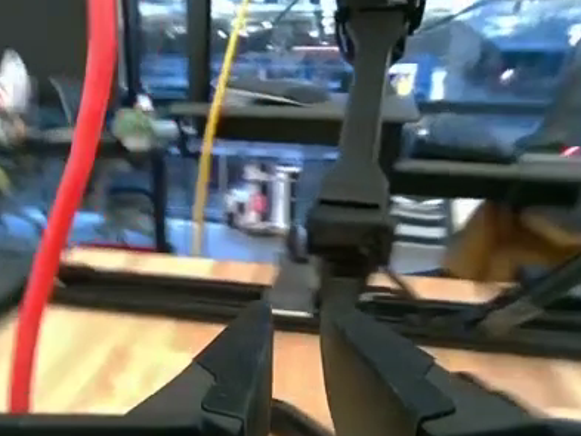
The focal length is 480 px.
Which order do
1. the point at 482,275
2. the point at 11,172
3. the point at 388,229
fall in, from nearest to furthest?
the point at 388,229, the point at 482,275, the point at 11,172

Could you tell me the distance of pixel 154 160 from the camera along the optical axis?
6.060 feet

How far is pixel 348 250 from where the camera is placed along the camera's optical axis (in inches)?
18.88

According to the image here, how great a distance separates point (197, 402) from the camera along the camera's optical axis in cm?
5.9

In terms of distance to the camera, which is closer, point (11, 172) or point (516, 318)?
point (516, 318)

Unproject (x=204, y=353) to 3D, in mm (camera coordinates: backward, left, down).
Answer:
(-75, 14, 22)

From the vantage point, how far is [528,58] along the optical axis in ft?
10.973

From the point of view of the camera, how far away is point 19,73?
2617 mm

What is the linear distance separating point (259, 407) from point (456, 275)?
1.313 m

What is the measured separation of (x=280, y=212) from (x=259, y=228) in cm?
17.7

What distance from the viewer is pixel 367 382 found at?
7.2cm

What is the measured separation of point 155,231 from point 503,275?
4.986 feet

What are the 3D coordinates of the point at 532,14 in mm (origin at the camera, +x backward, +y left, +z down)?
(-3292, -1545, -1309)

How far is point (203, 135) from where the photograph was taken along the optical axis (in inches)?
37.27

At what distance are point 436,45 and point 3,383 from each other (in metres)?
3.519

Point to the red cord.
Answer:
[67,204]

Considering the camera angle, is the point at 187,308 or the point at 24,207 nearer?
the point at 187,308

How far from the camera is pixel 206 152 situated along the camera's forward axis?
2.853 feet
